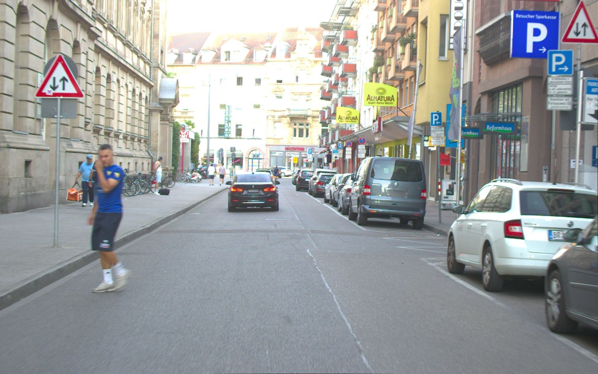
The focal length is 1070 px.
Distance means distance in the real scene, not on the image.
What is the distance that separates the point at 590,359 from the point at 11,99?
21.6m

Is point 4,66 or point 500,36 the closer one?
point 4,66

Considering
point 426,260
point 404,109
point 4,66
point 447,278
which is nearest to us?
point 447,278

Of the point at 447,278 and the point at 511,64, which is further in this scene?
the point at 511,64

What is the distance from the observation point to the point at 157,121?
70172mm

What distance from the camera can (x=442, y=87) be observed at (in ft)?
143

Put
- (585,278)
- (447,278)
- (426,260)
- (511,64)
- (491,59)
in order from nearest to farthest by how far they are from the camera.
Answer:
1. (585,278)
2. (447,278)
3. (426,260)
4. (511,64)
5. (491,59)

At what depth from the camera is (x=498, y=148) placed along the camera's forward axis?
35271mm

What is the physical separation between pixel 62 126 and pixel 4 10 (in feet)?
27.0

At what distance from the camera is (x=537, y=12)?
27.2 meters

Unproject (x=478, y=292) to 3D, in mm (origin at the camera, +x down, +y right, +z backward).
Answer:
(1392, 2324, -13665)

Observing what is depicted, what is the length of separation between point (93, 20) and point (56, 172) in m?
8.63

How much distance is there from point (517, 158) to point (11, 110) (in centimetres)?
1517

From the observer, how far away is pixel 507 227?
44.9ft

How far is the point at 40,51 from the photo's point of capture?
30889mm

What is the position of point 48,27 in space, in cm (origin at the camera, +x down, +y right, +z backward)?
(-461, -740, -3176)

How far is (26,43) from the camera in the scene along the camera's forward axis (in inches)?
1202

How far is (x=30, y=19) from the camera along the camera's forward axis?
30.5m

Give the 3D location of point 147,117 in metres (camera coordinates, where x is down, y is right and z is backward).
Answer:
(-3.96, -8.98, -64.24)

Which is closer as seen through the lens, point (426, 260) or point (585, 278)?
point (585, 278)

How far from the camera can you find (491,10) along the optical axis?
38244 mm

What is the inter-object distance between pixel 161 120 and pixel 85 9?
34259mm

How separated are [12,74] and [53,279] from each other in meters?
15.3
